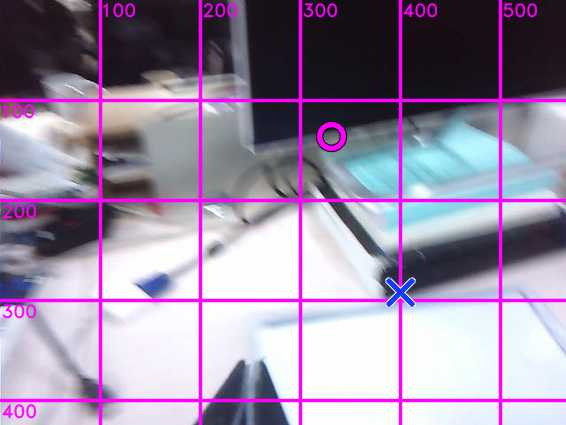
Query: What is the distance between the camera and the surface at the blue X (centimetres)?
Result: 46.7 centimeters
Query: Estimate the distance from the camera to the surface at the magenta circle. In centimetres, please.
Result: 44.7 centimeters
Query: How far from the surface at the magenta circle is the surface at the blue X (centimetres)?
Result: 19.7 centimeters
